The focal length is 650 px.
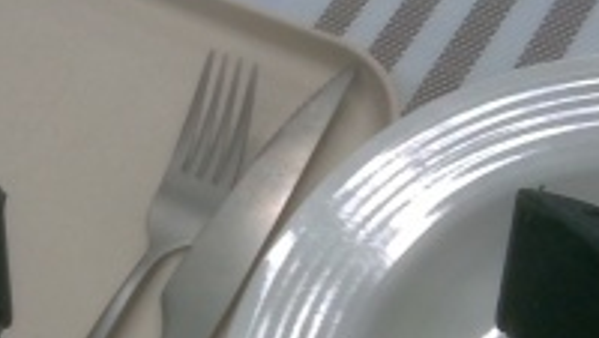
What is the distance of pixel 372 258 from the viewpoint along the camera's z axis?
170mm

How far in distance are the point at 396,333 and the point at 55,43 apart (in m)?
0.174

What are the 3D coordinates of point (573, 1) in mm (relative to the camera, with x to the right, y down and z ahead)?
(93, -58, 242)

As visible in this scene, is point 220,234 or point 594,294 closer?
point 594,294

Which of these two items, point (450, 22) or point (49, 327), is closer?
point (49, 327)

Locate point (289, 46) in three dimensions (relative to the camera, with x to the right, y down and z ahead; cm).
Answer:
(-0.5, -4.4, 23.5)

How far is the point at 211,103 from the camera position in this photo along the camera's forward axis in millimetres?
231

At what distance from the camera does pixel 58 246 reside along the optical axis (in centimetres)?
21.0

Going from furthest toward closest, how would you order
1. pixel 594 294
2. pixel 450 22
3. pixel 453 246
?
pixel 450 22, pixel 453 246, pixel 594 294

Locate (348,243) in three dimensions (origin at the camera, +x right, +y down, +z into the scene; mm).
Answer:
(12, 19, 170)

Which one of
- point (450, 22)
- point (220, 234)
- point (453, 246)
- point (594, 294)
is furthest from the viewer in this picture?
point (450, 22)

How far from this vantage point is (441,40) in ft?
0.784

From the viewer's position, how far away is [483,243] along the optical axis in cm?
18.1

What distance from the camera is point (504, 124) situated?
0.186 m

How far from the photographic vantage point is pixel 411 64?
0.773 feet

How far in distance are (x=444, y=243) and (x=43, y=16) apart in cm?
18.5

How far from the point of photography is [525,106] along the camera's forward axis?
0.615 ft

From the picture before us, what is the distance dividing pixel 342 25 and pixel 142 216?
0.102m

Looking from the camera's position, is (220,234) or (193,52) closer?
(220,234)

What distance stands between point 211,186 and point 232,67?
0.048m

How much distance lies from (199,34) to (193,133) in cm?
4.4

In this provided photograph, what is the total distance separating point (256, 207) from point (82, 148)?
0.070 metres

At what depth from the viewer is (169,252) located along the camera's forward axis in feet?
0.677
